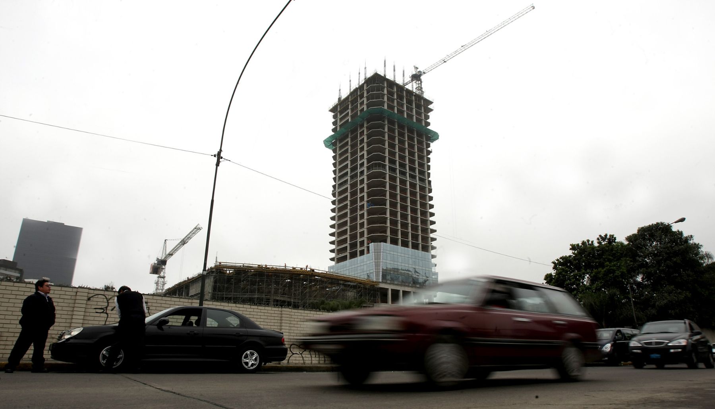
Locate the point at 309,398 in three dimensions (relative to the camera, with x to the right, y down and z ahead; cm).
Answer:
(-46, 186, 447)

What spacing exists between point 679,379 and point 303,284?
7191 centimetres

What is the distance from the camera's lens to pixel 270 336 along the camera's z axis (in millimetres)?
9859

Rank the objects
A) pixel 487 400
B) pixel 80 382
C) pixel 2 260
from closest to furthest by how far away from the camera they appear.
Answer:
pixel 487 400, pixel 80 382, pixel 2 260

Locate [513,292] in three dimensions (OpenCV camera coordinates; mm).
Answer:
(2097, 1183, 6254)

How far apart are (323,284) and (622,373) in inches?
2776

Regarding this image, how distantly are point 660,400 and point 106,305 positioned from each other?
12.1m

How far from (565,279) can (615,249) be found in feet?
18.4

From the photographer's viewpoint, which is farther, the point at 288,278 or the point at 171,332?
the point at 288,278

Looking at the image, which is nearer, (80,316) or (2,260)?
(80,316)

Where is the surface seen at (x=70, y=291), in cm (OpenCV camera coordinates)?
(-716, 217, 1166)

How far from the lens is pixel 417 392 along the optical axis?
5074 millimetres

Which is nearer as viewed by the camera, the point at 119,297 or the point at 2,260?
the point at 119,297

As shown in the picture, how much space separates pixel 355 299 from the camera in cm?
7675

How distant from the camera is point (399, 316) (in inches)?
201

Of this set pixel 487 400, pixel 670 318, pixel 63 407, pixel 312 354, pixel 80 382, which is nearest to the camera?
pixel 63 407

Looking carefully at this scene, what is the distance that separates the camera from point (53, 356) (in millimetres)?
7898

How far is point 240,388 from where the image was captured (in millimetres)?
5320

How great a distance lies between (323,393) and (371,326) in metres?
0.85

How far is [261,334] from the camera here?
973cm

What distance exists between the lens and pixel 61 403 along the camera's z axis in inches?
152

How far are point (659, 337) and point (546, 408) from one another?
10.6 meters

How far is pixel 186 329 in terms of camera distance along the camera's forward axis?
9.02m
